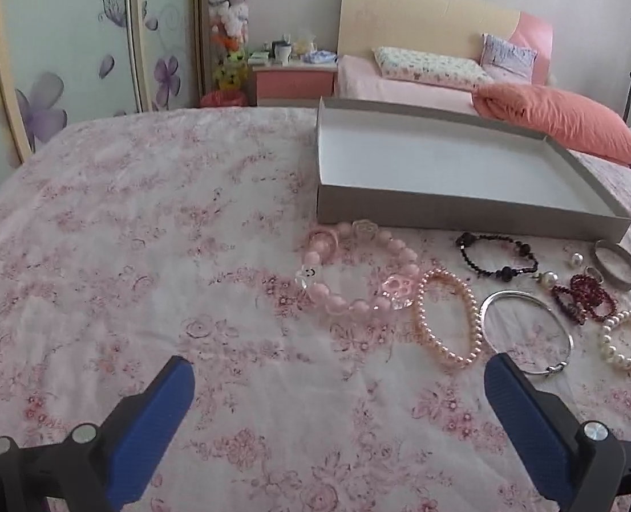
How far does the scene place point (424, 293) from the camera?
21.7 cm

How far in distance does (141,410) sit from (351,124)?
38.3cm

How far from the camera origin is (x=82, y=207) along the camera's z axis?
274 mm

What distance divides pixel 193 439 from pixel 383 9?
2251mm

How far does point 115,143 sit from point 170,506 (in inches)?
15.86

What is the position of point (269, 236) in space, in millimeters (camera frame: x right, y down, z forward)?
(-33, -14, 251)

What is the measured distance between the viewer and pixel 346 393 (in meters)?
0.166

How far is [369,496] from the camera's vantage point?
5.00 inches

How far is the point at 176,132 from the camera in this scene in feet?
1.269

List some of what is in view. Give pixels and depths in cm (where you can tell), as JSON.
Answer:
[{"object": "big pink bead bracelet", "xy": [357, 270]}, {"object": "small pink bracelet", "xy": [448, 318]}, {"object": "floral bedspread", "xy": [126, 256], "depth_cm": 23.0}]

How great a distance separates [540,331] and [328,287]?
0.473ft

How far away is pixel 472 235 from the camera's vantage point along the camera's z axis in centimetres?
24.9

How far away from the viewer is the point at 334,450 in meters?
0.144

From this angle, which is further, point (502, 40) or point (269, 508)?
point (502, 40)

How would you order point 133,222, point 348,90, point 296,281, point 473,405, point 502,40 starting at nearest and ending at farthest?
point 473,405 → point 296,281 → point 133,222 → point 348,90 → point 502,40

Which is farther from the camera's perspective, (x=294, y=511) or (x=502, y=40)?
(x=502, y=40)

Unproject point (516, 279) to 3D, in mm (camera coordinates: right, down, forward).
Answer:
(148, 17, 228)

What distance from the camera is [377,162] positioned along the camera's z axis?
1.103 feet
